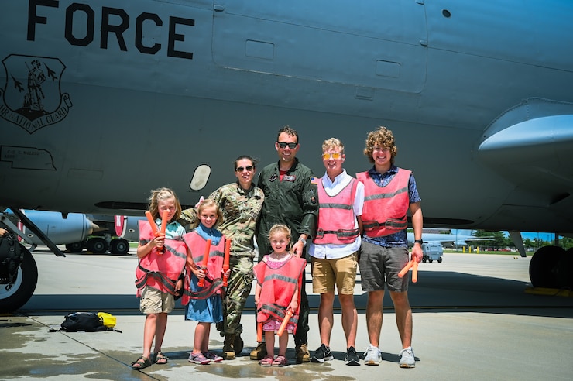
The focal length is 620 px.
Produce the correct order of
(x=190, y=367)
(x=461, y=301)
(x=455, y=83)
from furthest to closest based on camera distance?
(x=461, y=301) → (x=455, y=83) → (x=190, y=367)

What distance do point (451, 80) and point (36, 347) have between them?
654cm

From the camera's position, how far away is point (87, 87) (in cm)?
737

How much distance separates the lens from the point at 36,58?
7.15 m

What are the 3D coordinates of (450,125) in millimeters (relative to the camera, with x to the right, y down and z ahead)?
(2422, -956, 9188)

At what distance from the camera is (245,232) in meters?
5.69

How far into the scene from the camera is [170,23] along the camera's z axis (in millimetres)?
7613

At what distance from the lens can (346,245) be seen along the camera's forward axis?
5590 mm

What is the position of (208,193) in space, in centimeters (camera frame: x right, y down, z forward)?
(-106, 5, 849)

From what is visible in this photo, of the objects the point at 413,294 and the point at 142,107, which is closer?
the point at 142,107

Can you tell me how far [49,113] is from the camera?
23.9 feet

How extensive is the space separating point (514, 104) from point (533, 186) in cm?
133

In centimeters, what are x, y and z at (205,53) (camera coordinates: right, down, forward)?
(-101, -172, 778)

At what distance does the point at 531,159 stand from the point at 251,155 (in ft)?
13.8

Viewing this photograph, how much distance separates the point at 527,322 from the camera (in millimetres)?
8562

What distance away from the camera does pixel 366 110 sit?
864 cm

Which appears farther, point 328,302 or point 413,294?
point 413,294

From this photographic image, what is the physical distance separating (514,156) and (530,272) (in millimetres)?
5813

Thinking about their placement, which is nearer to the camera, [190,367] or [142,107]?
[190,367]

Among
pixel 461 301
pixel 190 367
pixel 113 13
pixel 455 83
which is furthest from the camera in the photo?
pixel 461 301

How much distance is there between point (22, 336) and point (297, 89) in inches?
175

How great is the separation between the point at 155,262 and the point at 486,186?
242 inches

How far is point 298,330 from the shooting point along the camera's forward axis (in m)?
5.51
